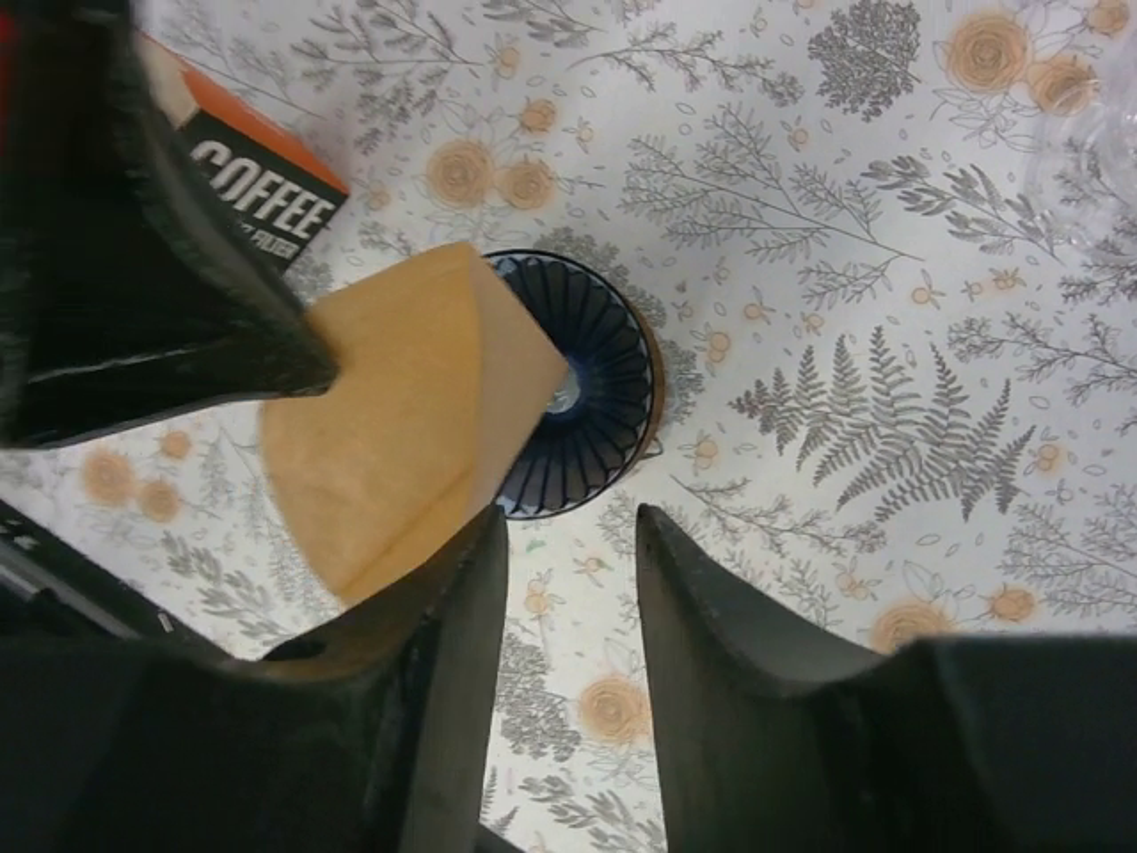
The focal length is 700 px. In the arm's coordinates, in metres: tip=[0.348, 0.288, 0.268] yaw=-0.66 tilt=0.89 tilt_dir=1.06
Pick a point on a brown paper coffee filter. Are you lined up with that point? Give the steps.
Brown paper coffee filter: pixel (384, 462)
Going straight down, the gripper lands at: (650, 468)
Gap right in the image ≈ -0.062 m
Gap up in the image ≈ 0.011 m
Image right, in the arm's axes = (cos(yaw), sin(yaw)) = (cos(-0.66), sin(-0.66)) = (0.790, -0.613)
Image up, in the arm's axes = (-sin(yaw), cos(yaw)) = (0.613, 0.790)
Move = gap right · image right + gap up · image up = -0.062 · (0.790, -0.613) + 0.011 · (0.613, 0.790) = (-0.042, 0.047) m
Target = tip + move = (0.348, 0.288) + (-0.042, 0.047) = (0.306, 0.335) m
Length of the move = √((-0.042)² + 0.047²) = 0.063 m
Lined up (within 0.02 m)? 0.063 ≥ 0.02, so no
